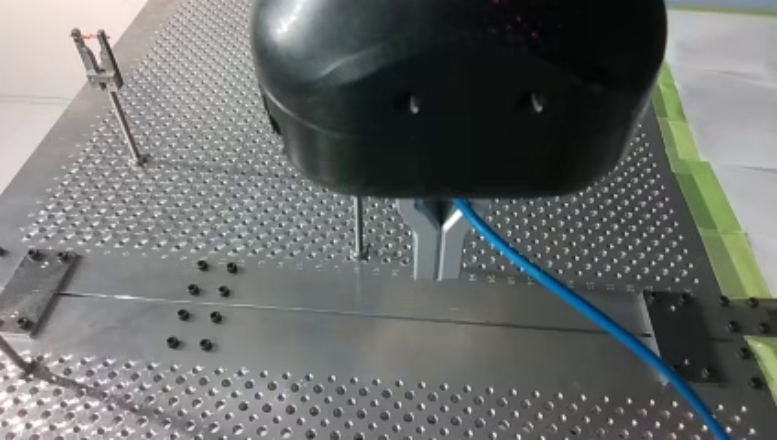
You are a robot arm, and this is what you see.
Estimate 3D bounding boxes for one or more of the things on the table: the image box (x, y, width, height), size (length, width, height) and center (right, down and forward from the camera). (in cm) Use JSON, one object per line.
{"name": "thin metal rod", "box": [352, 196, 15, 62], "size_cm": [1.4, 1.3, 6.8], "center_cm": [-3.0, 1.1, 56.7]}

